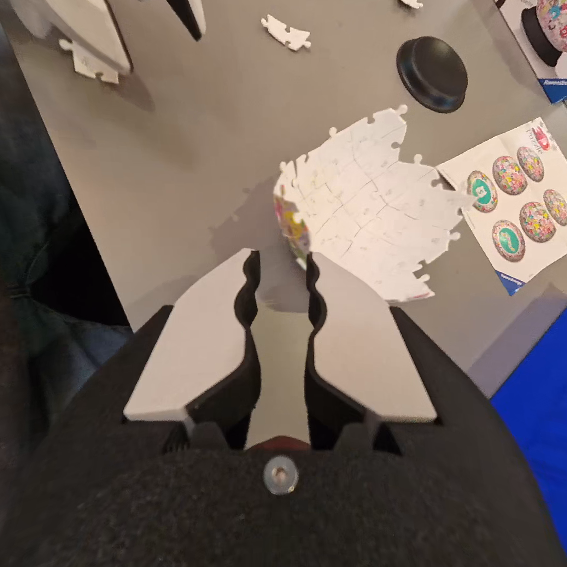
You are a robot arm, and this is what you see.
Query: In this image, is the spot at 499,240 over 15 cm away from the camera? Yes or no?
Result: Yes
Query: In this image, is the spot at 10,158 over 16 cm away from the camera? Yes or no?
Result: Yes
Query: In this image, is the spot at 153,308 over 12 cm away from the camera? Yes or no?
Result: Yes
